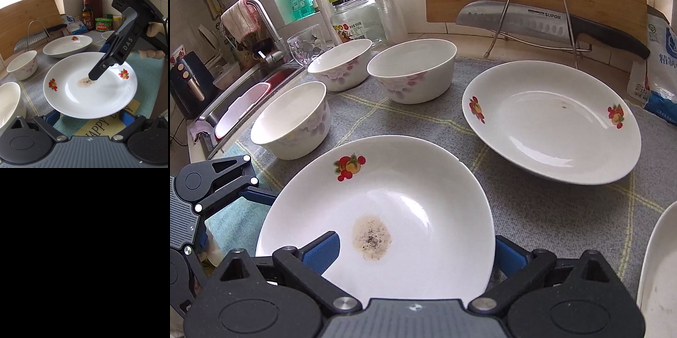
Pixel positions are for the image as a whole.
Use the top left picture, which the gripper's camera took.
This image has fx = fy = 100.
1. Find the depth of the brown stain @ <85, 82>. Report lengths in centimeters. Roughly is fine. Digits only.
21
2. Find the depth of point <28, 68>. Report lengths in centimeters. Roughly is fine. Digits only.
23
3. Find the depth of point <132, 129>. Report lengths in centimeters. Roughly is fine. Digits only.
6
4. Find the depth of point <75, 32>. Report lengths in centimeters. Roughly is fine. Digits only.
47
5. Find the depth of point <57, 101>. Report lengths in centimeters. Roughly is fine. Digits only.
16
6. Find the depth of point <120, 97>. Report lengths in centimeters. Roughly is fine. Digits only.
16
